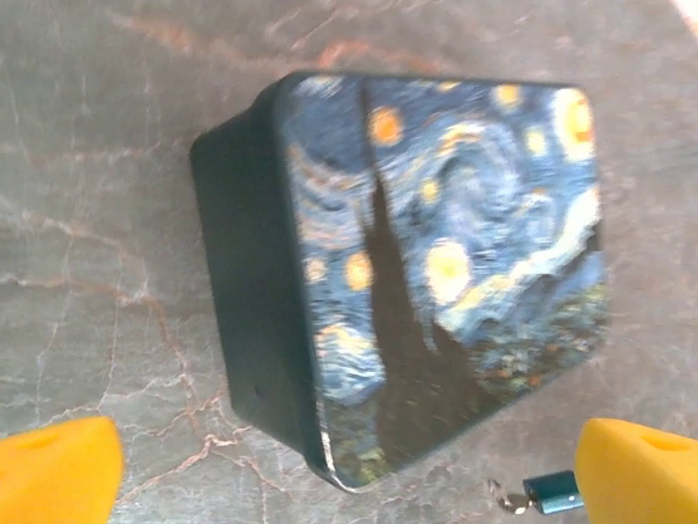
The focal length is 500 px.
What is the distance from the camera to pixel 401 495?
263 millimetres

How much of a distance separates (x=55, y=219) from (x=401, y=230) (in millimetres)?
118

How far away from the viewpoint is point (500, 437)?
0.315 metres

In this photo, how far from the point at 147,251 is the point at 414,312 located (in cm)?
10.2

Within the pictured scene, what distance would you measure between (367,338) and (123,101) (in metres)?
0.124

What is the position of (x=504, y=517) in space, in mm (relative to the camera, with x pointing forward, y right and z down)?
(318, 100, 164)

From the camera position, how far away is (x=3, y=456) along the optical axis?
2.89 inches

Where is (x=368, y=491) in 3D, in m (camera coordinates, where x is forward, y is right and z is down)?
(0.250, 0.010, 0.116)

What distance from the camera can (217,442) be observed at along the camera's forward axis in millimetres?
202

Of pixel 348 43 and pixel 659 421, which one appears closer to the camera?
pixel 348 43

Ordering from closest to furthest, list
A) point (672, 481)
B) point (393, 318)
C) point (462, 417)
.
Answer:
1. point (672, 481)
2. point (393, 318)
3. point (462, 417)

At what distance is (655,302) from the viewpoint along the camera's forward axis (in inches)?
17.98

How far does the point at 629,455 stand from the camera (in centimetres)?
7.9

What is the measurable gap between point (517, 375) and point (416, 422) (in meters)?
0.058

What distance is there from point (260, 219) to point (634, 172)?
15.75 inches

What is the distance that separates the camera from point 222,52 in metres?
0.203

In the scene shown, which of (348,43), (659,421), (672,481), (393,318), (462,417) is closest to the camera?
(672,481)

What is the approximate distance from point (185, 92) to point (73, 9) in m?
0.045

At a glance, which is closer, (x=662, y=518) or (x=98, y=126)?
(x=662, y=518)

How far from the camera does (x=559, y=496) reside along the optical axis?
0.233 metres

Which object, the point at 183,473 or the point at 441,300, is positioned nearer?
the point at 441,300

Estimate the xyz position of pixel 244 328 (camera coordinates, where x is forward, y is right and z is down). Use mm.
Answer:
(178, -38, 24)

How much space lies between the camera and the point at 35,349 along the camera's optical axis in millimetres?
163
